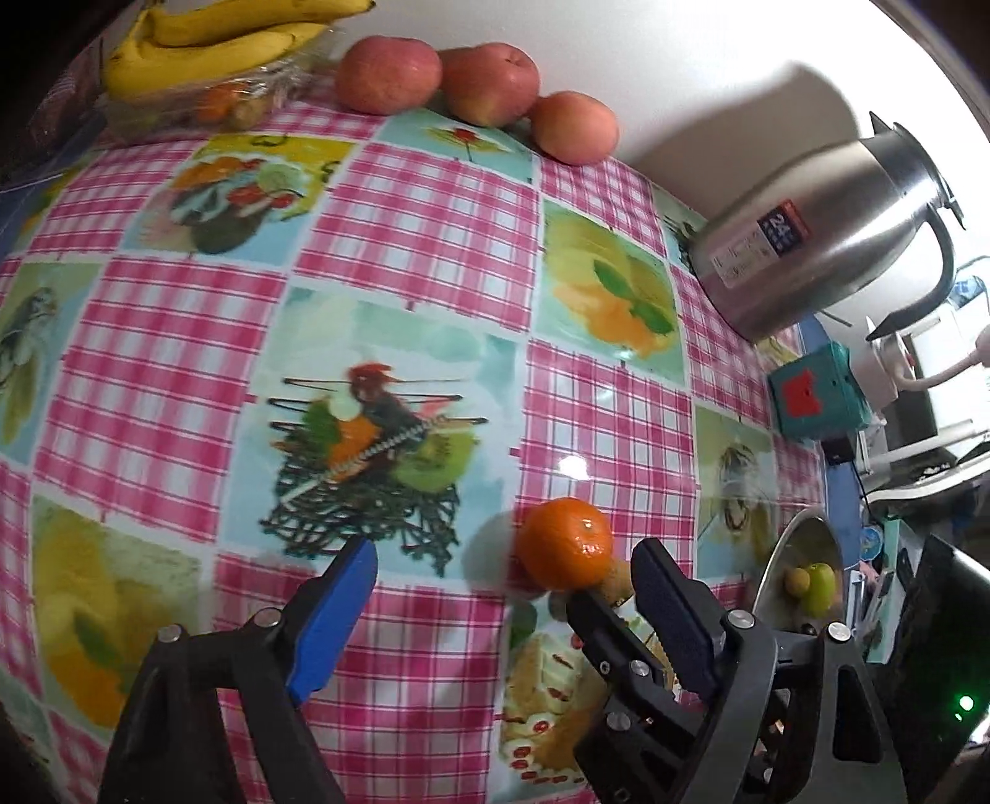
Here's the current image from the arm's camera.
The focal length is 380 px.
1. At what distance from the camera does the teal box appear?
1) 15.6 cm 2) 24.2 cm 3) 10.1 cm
2
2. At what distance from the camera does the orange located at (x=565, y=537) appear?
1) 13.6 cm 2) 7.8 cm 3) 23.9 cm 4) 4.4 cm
1
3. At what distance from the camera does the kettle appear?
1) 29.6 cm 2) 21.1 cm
2
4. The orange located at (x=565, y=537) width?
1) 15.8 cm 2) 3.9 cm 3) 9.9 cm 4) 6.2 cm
2
